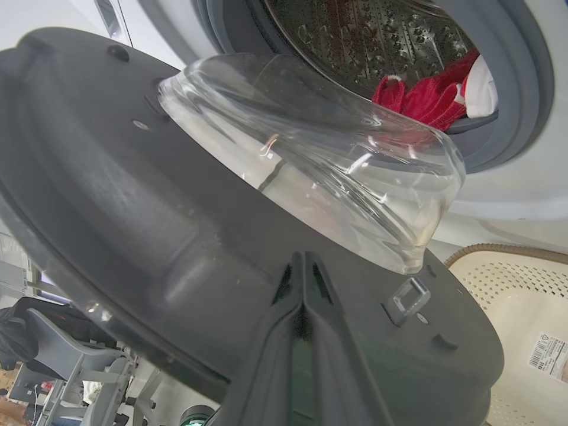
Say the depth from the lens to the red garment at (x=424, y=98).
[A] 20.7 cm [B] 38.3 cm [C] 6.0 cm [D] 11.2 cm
B
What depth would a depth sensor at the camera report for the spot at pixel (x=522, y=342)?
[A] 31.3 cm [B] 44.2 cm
B
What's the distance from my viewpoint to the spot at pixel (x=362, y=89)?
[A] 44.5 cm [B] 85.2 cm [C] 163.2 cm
A
